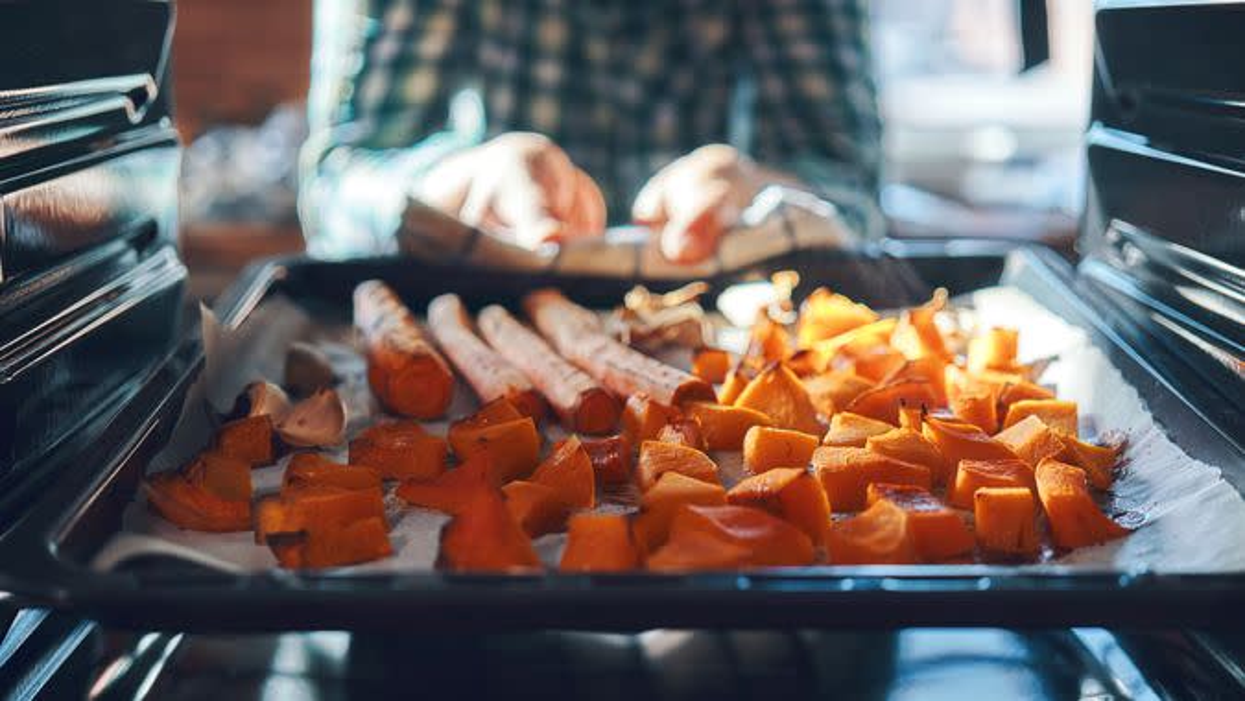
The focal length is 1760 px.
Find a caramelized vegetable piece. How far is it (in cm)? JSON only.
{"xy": [860, 475], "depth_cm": 61.9}
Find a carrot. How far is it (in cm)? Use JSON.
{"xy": [609, 353], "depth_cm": 75.2}
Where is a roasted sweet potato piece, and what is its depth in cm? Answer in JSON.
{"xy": [742, 534], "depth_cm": 56.1}
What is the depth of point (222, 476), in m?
0.628
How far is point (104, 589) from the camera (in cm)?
51.5
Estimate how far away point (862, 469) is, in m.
0.619
